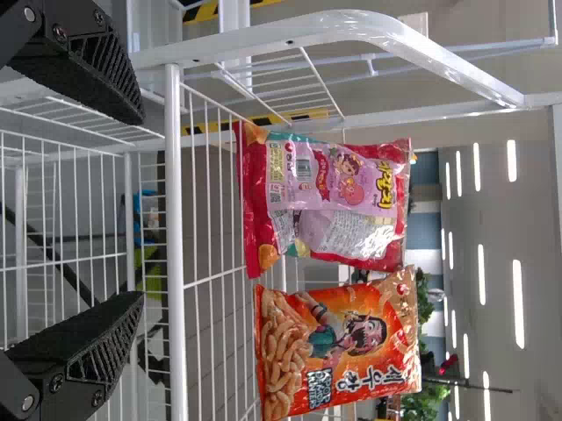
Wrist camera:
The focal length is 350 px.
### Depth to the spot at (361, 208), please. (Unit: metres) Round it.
Maybe 0.40 m.

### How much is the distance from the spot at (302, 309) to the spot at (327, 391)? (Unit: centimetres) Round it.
About 10 cm, straight-line.

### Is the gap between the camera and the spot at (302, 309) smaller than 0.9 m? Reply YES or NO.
YES

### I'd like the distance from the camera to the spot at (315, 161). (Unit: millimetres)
397 mm from the camera.

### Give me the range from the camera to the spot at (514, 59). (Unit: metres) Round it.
Close to 1.26 m.

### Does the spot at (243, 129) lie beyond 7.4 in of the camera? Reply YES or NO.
YES

